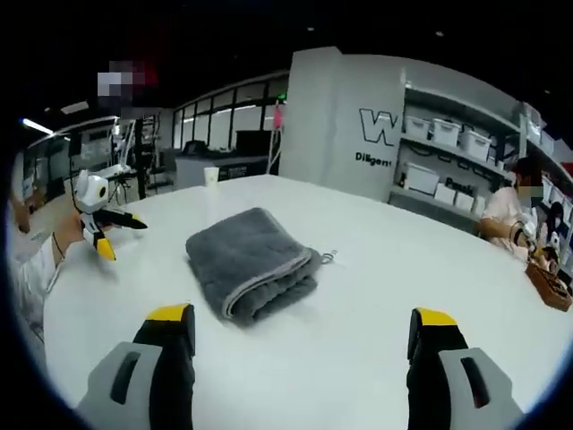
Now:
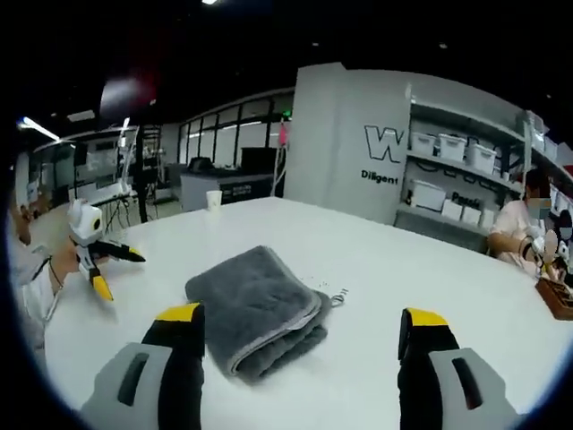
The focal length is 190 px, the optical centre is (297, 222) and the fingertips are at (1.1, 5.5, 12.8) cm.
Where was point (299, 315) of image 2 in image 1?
[291, 262]
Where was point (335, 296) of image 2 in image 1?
[325, 254]
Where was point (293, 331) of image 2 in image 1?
[285, 276]
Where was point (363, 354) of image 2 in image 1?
[352, 306]
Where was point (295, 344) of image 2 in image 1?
[286, 288]
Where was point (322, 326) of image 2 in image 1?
[312, 277]
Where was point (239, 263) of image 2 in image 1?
[237, 222]
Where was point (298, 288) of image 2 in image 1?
[291, 242]
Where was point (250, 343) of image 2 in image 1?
[245, 282]
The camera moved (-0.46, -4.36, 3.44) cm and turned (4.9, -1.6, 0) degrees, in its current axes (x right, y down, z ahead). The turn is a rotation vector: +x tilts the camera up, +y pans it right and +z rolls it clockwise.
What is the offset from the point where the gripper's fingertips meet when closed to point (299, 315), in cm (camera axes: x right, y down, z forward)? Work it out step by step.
Same point in image 1: (291, 262)
Lens distortion: too large to triangulate
Depth by eye ≈ 22.9 cm
Right of the camera ≈ 0.3 cm
Down from the camera ≈ 12.2 cm
From the fingertips = (right, down, depth) − fingertips = (0.3, 12.2, 22.9) − (1.1, 5.5, 12.8) = (-0.8, 6.7, 10.1) cm
Between the fingers? no
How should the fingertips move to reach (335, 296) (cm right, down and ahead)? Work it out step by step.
Same point in image 1: (325, 254)
Lens distortion: too large to triangulate
Depth by eye ≈ 34.8 cm
Right of the camera ≈ 7.4 cm
Down from the camera ≈ 14.4 cm
From the fingertips = (right, down, depth) − fingertips = (7.4, 14.4, 34.8) − (1.1, 5.5, 12.8) = (6.3, 8.9, 22.0) cm
Between the fingers? no
